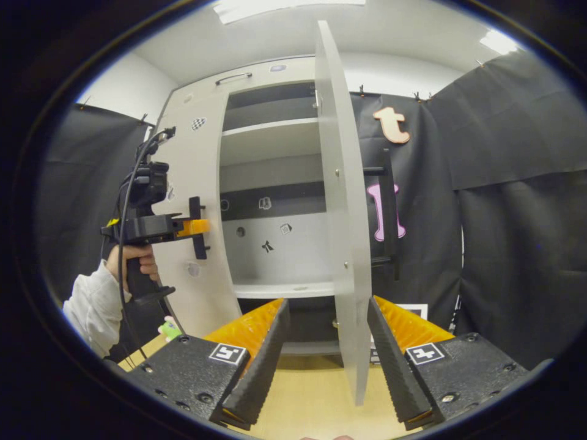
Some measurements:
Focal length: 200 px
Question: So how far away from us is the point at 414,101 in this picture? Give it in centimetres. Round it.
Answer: 76 cm

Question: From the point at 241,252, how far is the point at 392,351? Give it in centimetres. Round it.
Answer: 67 cm

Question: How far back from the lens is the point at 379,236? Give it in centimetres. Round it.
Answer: 79 cm

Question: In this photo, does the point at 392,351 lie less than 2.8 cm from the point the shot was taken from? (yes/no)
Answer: No

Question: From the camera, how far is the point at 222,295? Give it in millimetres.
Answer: 389 mm

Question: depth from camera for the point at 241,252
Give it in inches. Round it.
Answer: 27 in

